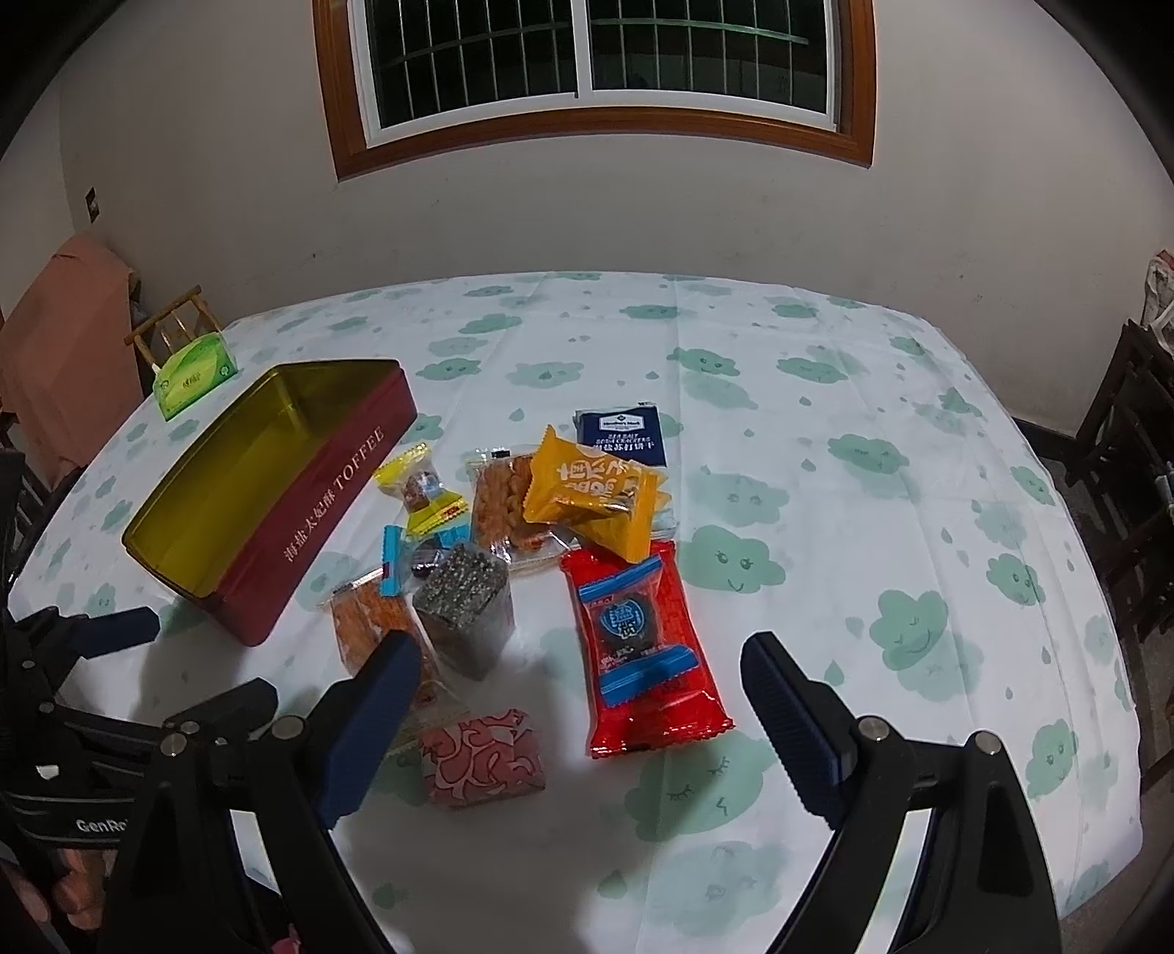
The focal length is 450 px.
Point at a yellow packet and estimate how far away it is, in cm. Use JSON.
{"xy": [601, 494], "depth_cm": 22.2}
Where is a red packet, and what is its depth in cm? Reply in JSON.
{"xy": [679, 710], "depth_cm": 17.3}
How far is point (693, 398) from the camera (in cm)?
34.4
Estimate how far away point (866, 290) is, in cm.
99.3
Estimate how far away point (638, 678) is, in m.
0.174
